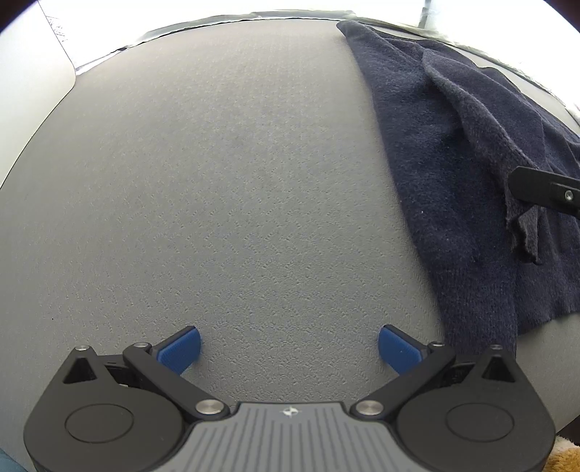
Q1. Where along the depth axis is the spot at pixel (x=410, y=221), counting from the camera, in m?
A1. 0.166 meters.

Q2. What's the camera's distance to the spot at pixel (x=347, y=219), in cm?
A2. 17.8 centimeters.

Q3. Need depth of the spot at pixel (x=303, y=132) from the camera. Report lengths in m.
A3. 0.216 meters.

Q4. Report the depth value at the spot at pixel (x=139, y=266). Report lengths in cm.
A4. 16.6 centimeters.

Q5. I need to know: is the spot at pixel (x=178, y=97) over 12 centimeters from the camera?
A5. Yes.

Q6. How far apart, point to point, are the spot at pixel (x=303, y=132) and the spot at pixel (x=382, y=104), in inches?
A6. 3.2 inches.

